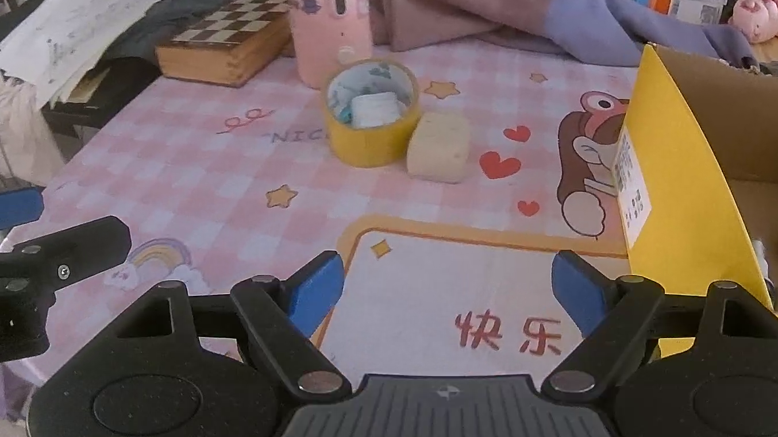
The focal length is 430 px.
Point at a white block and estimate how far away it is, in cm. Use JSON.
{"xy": [438, 147], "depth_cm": 32.6}
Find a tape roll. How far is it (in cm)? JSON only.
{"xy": [384, 144], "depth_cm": 33.5}
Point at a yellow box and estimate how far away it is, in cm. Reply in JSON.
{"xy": [729, 155], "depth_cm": 31.9}
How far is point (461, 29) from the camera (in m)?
0.515
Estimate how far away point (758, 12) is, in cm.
44.9
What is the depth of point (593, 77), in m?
0.469
